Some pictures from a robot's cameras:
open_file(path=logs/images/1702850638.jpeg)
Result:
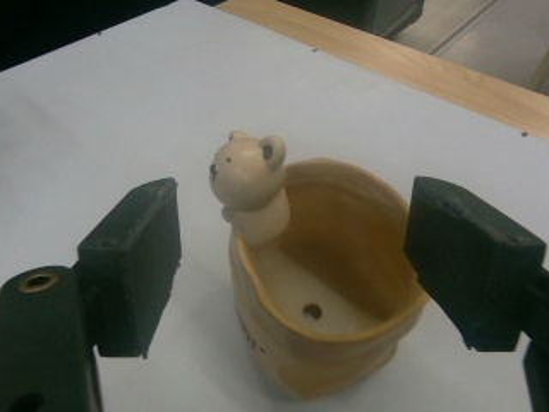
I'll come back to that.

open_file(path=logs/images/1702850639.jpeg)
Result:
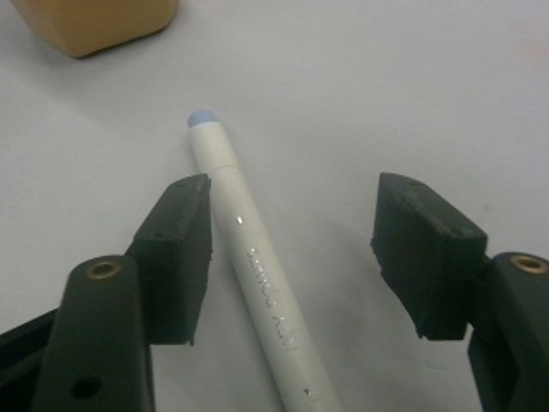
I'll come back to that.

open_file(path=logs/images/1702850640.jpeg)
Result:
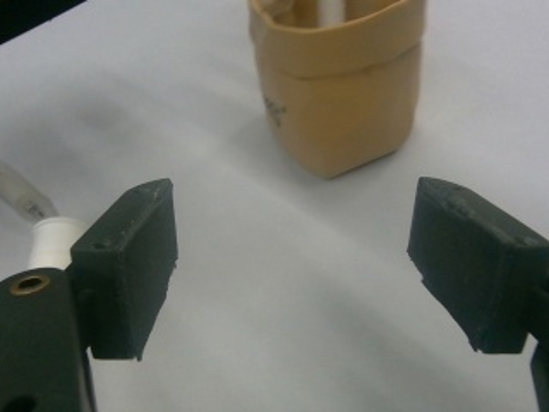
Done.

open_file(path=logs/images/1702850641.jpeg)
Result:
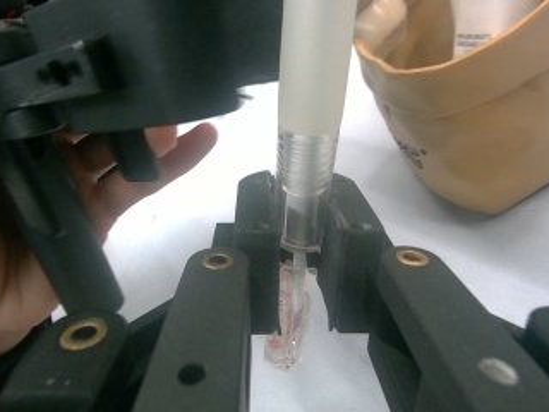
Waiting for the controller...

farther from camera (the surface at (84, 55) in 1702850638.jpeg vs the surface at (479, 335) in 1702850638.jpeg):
the surface at (84, 55) in 1702850638.jpeg
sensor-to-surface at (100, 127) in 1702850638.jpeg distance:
0.289 m
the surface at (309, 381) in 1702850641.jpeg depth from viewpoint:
0.155 m
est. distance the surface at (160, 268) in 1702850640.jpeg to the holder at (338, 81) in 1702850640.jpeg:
0.095 m
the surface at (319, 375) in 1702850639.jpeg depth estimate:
0.089 m
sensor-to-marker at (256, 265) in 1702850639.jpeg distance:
0.102 m
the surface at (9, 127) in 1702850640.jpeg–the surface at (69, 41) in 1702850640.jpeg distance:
0.123 m
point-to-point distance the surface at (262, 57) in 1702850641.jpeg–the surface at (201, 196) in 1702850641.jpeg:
0.218 m
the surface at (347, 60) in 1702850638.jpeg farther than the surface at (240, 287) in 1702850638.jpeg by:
0.252 m
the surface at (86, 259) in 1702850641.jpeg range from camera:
0.159 m
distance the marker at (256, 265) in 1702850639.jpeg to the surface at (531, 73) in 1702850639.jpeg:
0.148 m
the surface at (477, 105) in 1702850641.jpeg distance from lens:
0.111 m
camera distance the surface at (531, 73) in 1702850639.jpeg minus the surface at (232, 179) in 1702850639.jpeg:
0.047 m
